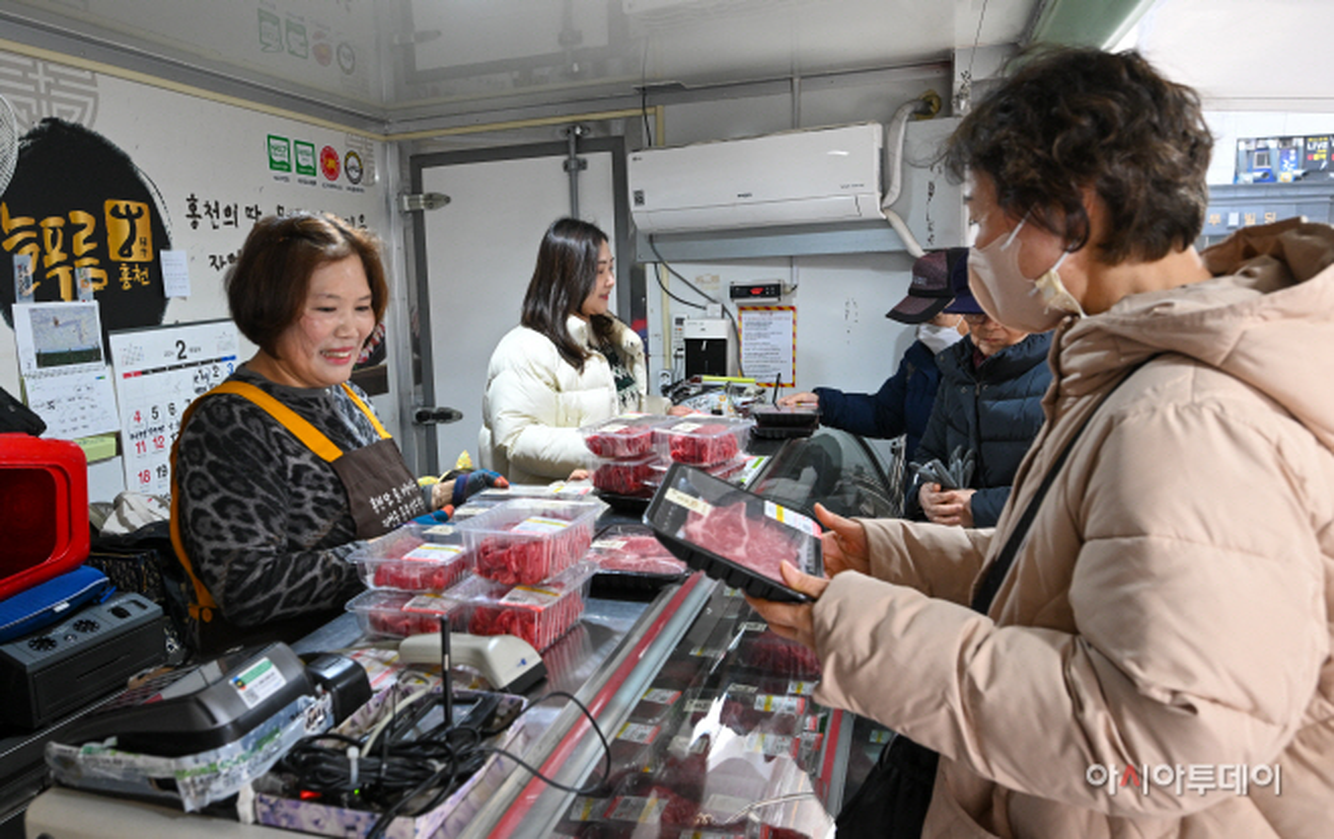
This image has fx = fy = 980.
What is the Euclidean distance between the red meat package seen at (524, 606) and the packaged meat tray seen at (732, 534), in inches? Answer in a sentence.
The distance from the red meat package seen at (524, 606) to the packaged meat tray seen at (732, 534) is 12.3 in.
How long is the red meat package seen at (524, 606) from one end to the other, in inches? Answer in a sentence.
At its longest, the red meat package seen at (524, 606) measures roughly 6.6 in.
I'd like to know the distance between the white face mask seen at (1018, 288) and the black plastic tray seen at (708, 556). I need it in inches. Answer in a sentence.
The Euclidean distance from the white face mask seen at (1018, 288) to the black plastic tray seen at (708, 556) measures 19.1 in.
